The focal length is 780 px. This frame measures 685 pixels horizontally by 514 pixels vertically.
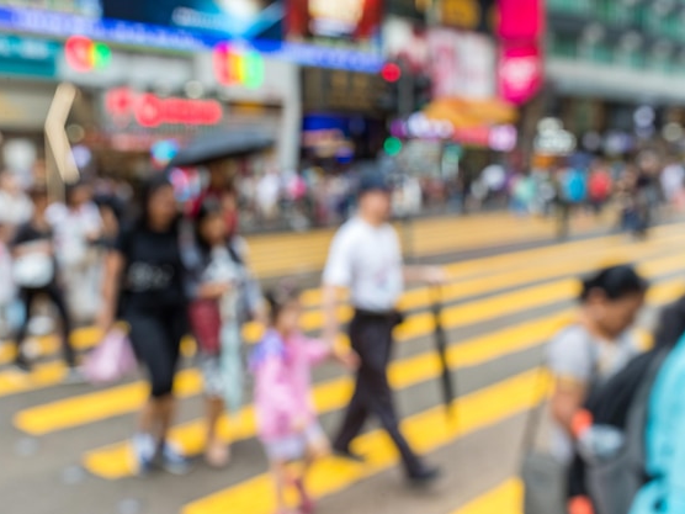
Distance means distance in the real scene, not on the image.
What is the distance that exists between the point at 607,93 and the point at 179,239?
44971 millimetres

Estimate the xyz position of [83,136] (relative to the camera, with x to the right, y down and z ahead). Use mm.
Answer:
(-7217, -3360, 21723)

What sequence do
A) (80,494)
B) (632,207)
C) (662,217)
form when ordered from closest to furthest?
(80,494), (632,207), (662,217)

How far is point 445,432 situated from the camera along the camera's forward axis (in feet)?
19.8

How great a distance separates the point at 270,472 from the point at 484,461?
149 cm

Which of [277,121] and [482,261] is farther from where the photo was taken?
[277,121]

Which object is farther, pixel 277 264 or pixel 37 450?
pixel 277 264

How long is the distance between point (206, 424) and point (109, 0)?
1728cm

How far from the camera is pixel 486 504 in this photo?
4.72 m

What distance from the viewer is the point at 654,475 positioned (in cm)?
196

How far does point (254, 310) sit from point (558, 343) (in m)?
2.78

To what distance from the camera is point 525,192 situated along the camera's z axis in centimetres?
2502

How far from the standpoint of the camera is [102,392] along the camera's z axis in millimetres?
7004

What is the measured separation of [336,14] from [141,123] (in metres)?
9.00

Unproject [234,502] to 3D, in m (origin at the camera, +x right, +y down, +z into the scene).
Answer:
(-0.65, 1.49, 4.74)

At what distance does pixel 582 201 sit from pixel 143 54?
46.9 ft

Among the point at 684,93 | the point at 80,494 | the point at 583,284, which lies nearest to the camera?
the point at 583,284

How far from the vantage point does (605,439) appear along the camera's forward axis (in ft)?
6.94

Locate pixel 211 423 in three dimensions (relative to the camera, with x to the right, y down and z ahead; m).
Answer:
(-0.90, 1.14, 5.33)

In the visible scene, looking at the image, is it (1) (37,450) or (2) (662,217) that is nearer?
(1) (37,450)

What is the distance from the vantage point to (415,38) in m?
34.6

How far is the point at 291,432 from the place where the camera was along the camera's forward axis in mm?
4175

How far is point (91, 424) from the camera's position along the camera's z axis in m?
6.14
